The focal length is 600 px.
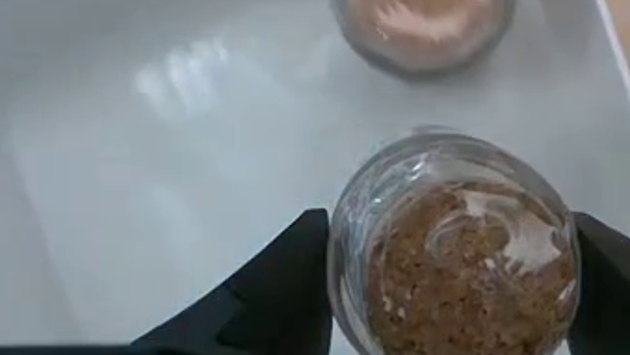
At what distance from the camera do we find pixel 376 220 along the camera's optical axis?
87 millimetres

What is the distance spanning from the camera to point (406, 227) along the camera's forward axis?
8.5cm

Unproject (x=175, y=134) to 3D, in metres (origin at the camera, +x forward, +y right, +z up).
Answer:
(0.209, -0.047, 0.015)

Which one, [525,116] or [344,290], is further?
[525,116]

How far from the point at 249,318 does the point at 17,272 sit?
0.18 m

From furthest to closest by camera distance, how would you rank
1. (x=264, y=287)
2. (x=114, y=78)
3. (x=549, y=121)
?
1. (x=114, y=78)
2. (x=549, y=121)
3. (x=264, y=287)

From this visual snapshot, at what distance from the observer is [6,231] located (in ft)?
0.74

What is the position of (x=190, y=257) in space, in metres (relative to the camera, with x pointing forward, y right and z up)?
(0.215, -0.042, -0.027)

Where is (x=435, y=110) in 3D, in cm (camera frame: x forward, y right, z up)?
(18.6, 3.8, 2.1)

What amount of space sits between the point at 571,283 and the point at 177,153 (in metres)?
0.15

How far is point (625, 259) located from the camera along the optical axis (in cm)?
8.0

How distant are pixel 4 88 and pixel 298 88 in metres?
0.10

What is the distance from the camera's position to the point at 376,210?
0.09 meters

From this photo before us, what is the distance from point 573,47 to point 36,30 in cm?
17.3

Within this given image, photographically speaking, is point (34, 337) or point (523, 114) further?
point (34, 337)

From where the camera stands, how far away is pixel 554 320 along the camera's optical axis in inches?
3.36

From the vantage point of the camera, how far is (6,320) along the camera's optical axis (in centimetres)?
22.3

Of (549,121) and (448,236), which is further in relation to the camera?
(549,121)

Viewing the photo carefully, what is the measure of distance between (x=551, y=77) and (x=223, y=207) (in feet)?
0.38

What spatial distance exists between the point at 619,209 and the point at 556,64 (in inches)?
1.93

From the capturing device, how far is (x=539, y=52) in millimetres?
177

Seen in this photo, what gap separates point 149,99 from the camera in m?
0.21

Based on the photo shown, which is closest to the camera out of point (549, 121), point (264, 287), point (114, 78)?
point (264, 287)
